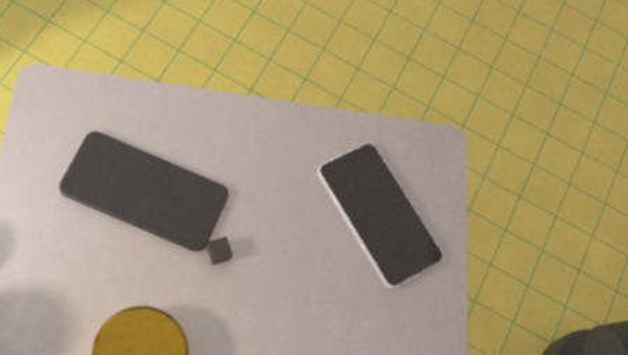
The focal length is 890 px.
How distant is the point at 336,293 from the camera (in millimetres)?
878

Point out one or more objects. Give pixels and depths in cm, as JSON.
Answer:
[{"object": "phone", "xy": [379, 215], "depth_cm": 90.9}, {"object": "block", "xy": [220, 250], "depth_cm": 85.1}]

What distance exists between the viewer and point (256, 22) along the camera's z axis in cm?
97.6

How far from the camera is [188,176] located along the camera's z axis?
884 millimetres

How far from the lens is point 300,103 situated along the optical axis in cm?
94.9

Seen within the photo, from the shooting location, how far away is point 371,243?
2.939 ft

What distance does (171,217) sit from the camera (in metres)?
0.866

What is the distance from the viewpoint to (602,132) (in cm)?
100.9
